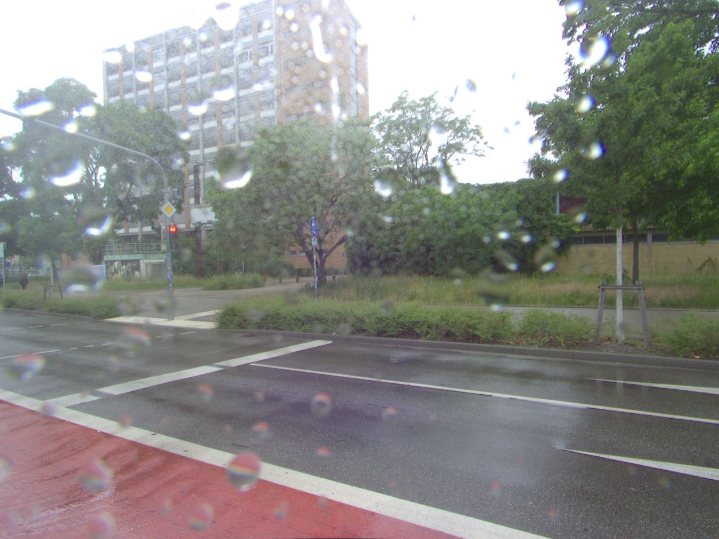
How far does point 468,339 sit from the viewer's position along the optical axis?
30.8ft

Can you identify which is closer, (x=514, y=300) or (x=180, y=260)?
(x=514, y=300)

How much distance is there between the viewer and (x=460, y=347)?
29.0ft

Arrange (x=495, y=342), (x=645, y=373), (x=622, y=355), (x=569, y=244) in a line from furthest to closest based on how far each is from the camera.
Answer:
(x=569, y=244) → (x=495, y=342) → (x=622, y=355) → (x=645, y=373)

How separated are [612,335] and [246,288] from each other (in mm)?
23871

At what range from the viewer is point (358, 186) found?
75.8 ft

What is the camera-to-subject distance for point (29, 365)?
7.33m

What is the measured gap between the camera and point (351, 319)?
10505mm

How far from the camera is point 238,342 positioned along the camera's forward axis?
10.0 metres

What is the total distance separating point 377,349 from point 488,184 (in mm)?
20404

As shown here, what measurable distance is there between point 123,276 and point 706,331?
36644mm

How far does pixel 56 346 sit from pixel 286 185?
9.41 metres

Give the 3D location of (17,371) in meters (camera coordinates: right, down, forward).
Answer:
(-5.62, 1.61, 6.91)

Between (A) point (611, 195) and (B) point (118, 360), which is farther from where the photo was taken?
(A) point (611, 195)

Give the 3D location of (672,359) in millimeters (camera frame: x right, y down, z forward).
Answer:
(5015, 1394, 7374)

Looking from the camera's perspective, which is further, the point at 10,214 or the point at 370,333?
the point at 10,214

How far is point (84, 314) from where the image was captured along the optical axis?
664 inches

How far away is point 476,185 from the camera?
27.8m

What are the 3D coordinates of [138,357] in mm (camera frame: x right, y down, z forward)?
(-4203, 1604, 8113)

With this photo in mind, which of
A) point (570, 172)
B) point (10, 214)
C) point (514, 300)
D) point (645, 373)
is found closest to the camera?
point (645, 373)

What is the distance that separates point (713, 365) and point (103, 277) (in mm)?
38828

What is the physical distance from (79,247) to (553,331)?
42.6 metres

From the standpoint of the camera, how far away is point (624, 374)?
837cm
